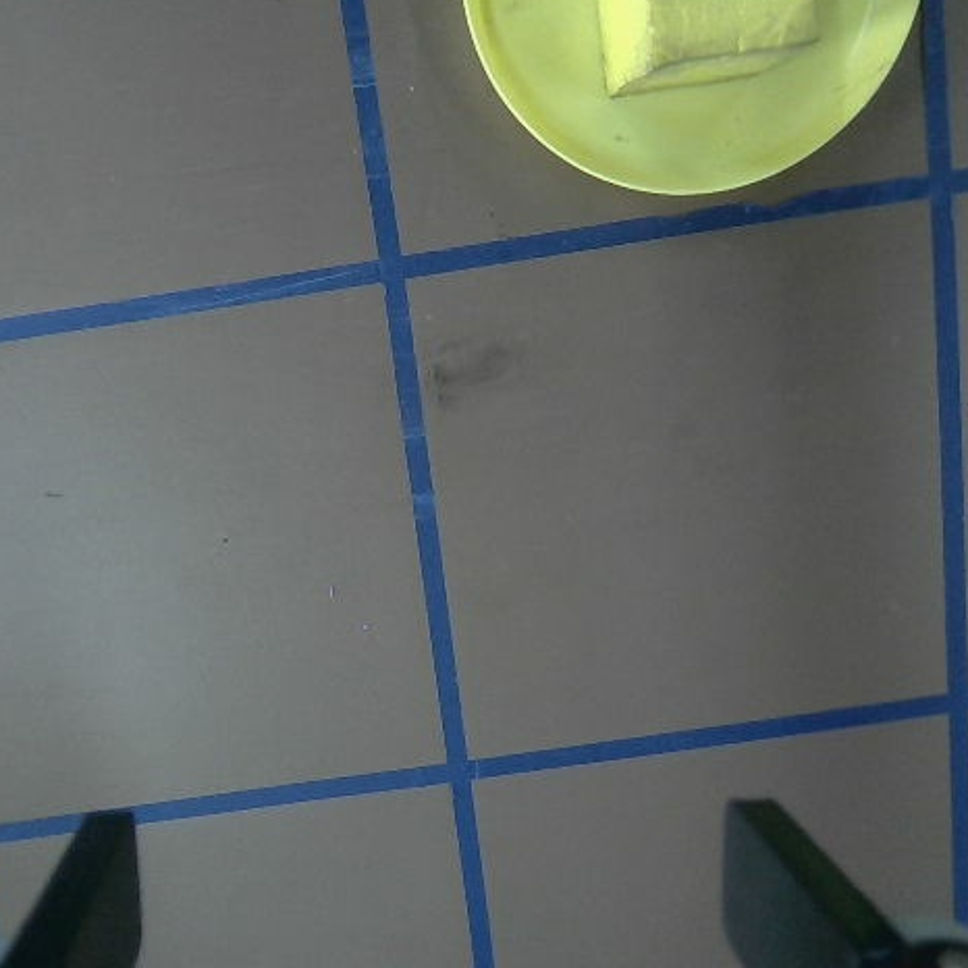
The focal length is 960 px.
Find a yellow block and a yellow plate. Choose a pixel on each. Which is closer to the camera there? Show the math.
Yellow block: pixel (676, 28), depth ≈ 34.5 cm
Yellow plate: pixel (701, 138), depth ≈ 40.6 cm
Compare the depths: 34.5 < 40.6
Closer to the camera: yellow block
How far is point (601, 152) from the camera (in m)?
0.405
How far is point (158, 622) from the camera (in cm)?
45.4
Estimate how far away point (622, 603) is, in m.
0.451
